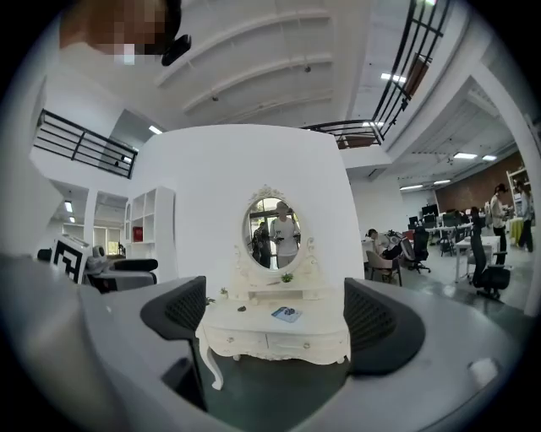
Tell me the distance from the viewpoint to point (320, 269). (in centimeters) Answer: 85.0 cm
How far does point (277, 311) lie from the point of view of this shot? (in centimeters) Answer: 65.1 cm
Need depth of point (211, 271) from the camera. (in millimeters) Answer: 1072 mm
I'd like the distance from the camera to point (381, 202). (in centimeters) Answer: 305.3 cm
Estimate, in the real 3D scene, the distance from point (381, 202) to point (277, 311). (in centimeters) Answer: 415.0 cm
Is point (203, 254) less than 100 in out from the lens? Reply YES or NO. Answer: YES
